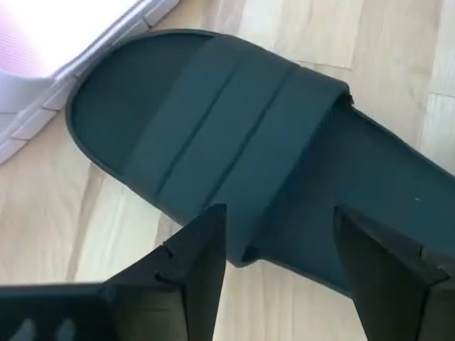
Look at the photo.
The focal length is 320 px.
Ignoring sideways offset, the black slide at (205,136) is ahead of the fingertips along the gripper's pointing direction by 4.8 centimeters.
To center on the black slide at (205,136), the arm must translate left.
